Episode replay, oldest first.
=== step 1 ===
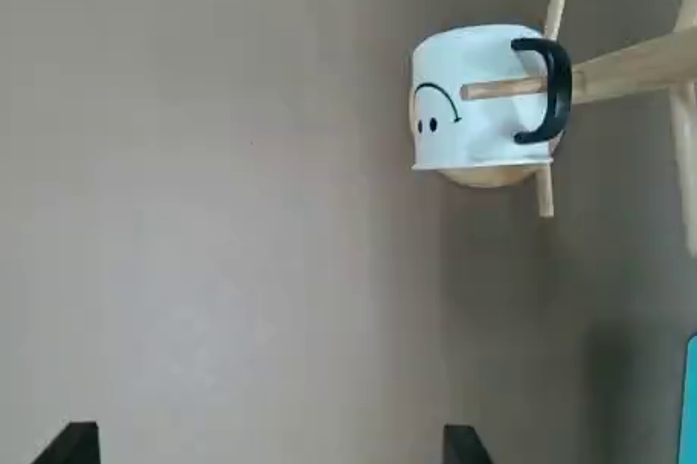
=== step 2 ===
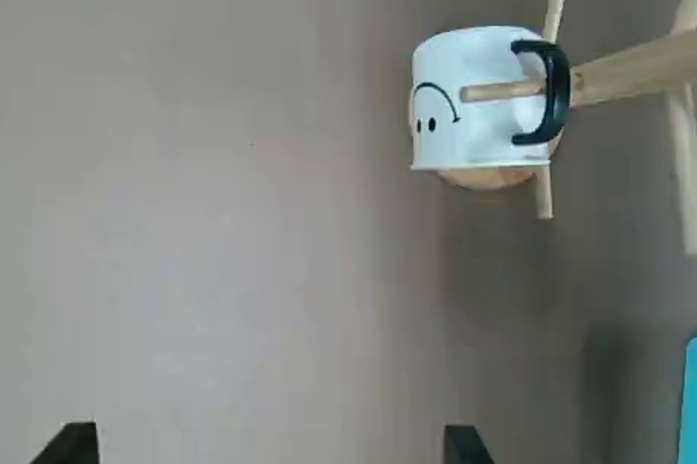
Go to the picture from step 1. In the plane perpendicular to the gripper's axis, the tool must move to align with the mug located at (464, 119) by 10 centimetres right and 10 centimetres up.
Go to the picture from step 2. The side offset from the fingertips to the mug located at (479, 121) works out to 11 centimetres right.
